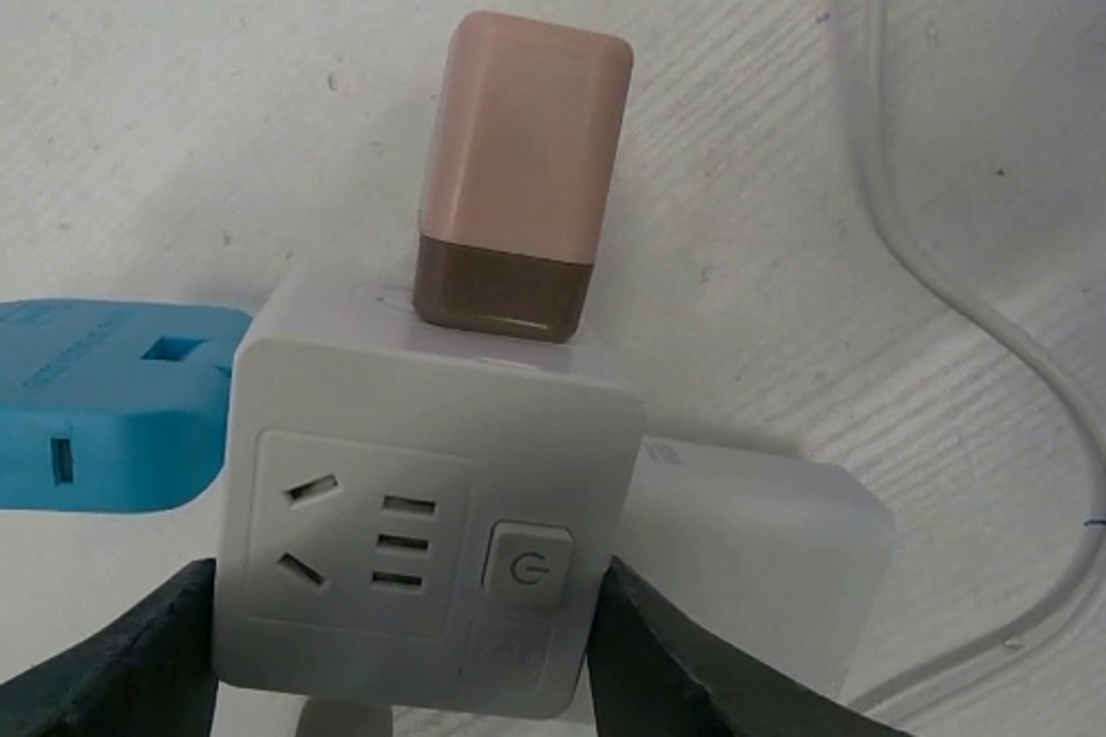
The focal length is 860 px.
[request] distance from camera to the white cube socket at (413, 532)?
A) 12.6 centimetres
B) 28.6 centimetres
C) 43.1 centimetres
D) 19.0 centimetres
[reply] A)
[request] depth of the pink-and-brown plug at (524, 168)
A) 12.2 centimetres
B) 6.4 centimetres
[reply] A)
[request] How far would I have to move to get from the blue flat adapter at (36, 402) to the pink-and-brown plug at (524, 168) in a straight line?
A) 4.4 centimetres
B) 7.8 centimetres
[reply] B)
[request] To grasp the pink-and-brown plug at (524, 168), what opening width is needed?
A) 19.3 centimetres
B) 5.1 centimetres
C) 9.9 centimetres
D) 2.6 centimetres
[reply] D)
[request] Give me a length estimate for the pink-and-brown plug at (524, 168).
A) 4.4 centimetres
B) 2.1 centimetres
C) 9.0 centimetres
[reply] A)
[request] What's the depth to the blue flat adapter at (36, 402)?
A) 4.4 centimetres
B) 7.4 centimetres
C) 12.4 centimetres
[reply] C)
